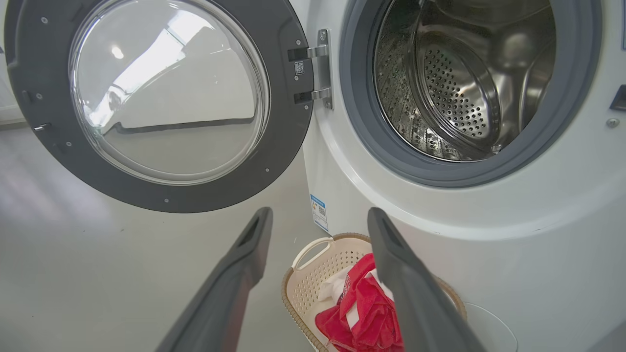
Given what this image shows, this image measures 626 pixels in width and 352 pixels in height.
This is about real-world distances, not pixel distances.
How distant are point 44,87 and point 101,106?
0.294 feet

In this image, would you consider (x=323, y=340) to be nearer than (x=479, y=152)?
Yes

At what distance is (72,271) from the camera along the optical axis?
2.445 feet

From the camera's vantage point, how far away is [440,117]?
678mm

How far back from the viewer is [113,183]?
42.4cm

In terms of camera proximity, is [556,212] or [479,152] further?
[479,152]

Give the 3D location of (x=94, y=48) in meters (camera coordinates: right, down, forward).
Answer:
(-0.297, -0.201, 0.315)

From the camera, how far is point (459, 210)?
369mm

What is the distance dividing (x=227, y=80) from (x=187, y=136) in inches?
4.52

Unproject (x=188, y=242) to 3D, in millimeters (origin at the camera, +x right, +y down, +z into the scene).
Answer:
(-419, 164, 812)

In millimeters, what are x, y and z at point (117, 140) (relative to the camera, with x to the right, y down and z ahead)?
(-299, -84, 363)

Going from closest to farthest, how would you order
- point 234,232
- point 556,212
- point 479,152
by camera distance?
point 556,212, point 479,152, point 234,232

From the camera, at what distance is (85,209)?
3.464 feet

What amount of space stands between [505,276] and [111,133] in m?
0.617

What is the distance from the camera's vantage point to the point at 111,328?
56.7 cm

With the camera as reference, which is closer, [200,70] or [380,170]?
[200,70]

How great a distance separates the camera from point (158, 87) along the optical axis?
362mm

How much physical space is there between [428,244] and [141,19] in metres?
0.561

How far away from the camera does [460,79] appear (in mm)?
616

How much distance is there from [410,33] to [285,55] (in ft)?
1.419

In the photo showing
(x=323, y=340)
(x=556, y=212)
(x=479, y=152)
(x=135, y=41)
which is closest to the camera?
(x=556, y=212)

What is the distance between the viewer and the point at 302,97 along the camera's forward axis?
1.546 ft

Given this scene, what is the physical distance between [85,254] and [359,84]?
3.396ft
